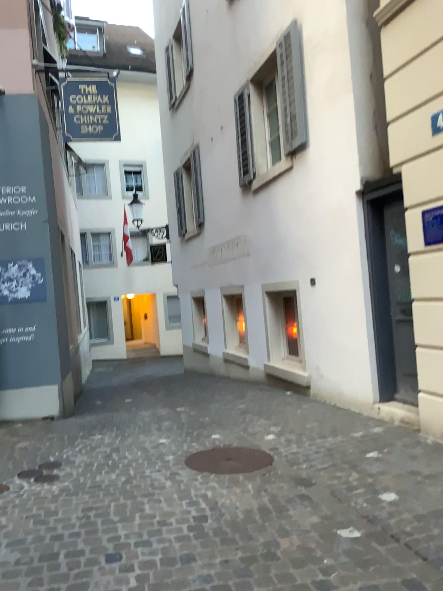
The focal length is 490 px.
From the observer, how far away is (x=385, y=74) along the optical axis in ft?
13.7

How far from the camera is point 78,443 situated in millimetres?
4352

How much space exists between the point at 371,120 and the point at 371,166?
1.33ft

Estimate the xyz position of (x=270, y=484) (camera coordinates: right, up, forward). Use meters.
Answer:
(0.33, -1.29, 3.22)

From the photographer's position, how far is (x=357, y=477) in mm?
3213

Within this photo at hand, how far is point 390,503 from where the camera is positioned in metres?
2.82

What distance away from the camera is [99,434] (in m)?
4.68

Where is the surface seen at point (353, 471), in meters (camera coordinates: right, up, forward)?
(0.91, -1.24, 3.34)

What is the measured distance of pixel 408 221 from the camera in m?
4.01

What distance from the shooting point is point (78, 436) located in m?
4.61

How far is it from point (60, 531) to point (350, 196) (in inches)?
149

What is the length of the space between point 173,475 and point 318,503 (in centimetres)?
107

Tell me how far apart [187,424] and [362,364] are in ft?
6.10

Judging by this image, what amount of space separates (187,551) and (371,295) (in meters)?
3.11

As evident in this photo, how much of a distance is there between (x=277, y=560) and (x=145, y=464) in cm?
165

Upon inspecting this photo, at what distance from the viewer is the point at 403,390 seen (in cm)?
457

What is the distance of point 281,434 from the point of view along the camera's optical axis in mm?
4438

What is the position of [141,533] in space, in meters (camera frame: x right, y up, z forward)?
(-0.42, -1.29, 2.59)
